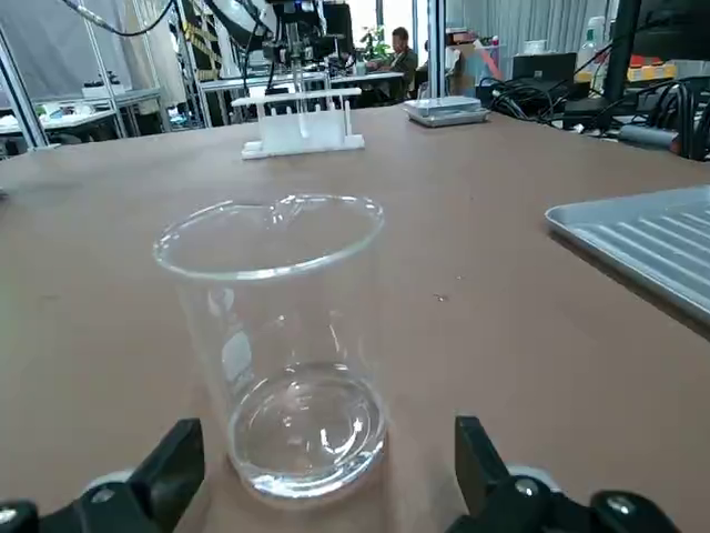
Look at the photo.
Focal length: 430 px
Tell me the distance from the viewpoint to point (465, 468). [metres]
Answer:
I'd say 0.13 m.
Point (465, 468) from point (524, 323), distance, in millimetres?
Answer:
They're about 143 mm apart.
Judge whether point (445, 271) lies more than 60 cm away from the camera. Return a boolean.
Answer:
False
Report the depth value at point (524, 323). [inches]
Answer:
I'd estimate 10 in.
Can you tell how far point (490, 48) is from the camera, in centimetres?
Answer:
I'd estimate 119 cm.
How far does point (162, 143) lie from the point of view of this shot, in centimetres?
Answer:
That's 106 cm.
